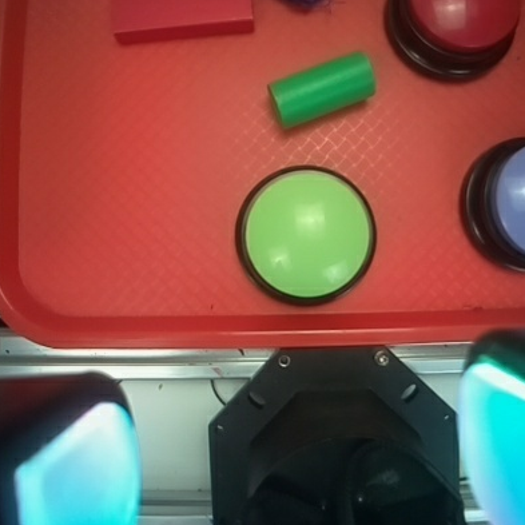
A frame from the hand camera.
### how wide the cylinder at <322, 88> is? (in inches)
Approx. 1.1 in

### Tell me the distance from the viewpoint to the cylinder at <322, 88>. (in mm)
Approx. 262 mm

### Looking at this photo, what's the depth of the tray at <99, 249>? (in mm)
Approx. 280 mm

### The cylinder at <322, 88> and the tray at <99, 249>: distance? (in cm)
Approx. 17.2 cm

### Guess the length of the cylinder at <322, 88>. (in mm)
Approx. 63 mm

